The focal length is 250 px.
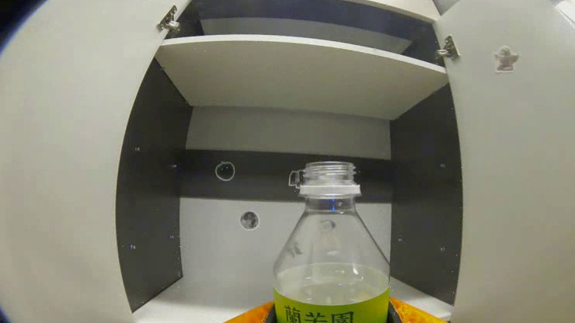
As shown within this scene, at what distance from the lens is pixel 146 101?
331 millimetres

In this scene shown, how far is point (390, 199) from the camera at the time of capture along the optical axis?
21.79 inches

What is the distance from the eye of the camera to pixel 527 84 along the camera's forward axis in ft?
0.582

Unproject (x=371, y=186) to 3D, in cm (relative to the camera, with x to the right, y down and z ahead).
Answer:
(19.6, 6.6, 55.8)

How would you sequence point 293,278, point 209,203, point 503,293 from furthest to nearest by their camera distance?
1. point 209,203
2. point 503,293
3. point 293,278

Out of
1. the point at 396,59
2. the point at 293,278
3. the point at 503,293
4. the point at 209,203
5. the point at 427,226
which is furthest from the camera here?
the point at 209,203

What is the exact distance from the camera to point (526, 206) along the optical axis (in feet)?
0.583

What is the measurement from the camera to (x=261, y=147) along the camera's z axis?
562 millimetres

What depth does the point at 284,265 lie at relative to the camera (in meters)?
0.110

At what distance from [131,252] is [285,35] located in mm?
553

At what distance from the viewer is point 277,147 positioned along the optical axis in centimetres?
56.5

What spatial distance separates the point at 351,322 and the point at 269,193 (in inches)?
18.03

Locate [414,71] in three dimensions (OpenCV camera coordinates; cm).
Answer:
(20.3, -18.2, 35.5)

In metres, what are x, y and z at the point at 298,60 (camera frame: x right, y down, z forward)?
(0.011, -0.187, 0.373)

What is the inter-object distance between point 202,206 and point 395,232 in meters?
0.447

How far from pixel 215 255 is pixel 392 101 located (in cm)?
53.9

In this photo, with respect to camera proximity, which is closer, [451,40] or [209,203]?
[451,40]

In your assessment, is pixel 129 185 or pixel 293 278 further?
pixel 129 185

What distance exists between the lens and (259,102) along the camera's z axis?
539 millimetres

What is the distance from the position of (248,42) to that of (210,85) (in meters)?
0.165

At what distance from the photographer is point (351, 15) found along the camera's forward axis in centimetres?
40.8

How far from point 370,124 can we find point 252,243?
43.1 centimetres

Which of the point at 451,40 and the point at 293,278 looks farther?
the point at 451,40
